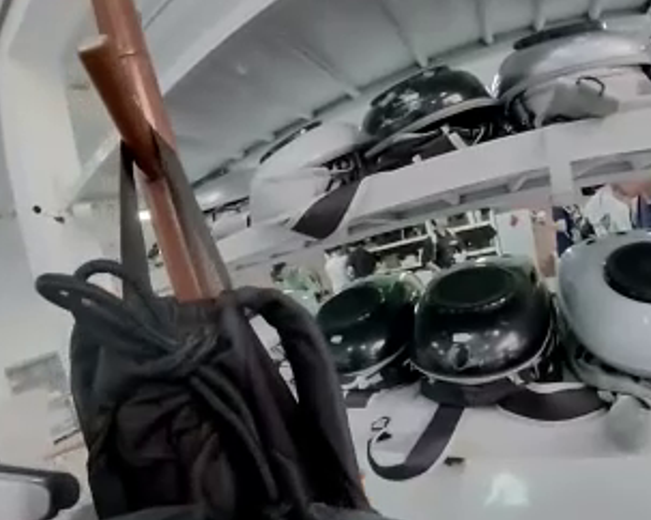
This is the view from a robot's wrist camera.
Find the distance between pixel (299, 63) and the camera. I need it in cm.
It's 85.3 centimeters away.
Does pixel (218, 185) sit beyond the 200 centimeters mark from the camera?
no
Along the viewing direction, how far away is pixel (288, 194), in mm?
I'd estimate 536 millimeters.
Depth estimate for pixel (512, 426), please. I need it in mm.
About 495 millimeters.
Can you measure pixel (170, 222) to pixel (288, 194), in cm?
Roughly 33.9 centimeters.
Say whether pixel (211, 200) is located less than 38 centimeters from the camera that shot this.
no
